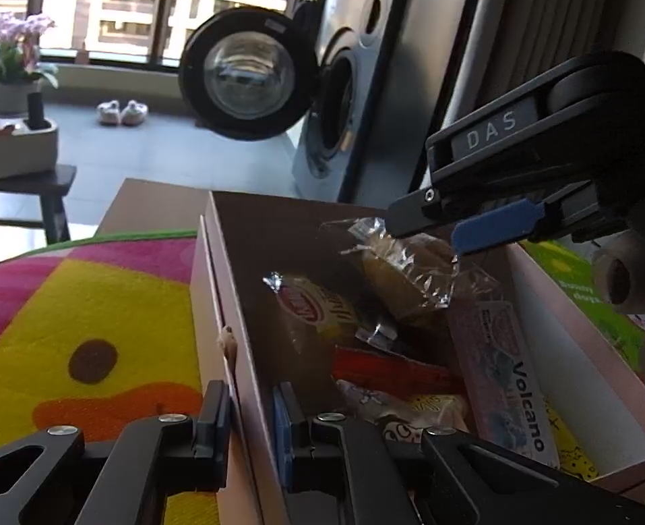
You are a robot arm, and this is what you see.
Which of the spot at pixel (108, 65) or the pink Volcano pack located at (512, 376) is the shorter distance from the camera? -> That would be the pink Volcano pack located at (512, 376).
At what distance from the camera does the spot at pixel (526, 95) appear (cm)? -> I'd say 14.3 centimeters.
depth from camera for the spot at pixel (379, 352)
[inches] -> Around 8.4 inches.
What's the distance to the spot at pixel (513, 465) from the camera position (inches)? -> 3.2 inches from the camera.
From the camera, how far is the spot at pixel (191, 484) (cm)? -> Somewhere near 8.8 centimeters.
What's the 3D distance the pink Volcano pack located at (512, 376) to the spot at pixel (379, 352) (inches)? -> Best guess: 2.8 inches.
